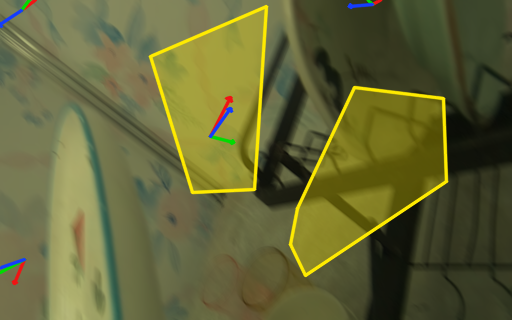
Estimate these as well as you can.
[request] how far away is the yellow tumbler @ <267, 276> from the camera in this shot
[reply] Roughly 45.2cm from the viewpoint.
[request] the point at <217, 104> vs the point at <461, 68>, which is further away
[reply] The point at <217, 104> is more distant.
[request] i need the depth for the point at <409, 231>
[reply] 42.3cm from the camera.
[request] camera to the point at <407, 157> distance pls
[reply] Close to 19.8cm.
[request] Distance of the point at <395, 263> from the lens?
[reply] Its depth is about 39.5cm.
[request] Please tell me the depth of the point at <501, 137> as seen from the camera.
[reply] Depth: 17.4cm.
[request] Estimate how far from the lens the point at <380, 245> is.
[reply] About 39.3cm from the camera.
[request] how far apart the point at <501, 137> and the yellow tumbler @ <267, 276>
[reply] That's roughly 32.8cm.
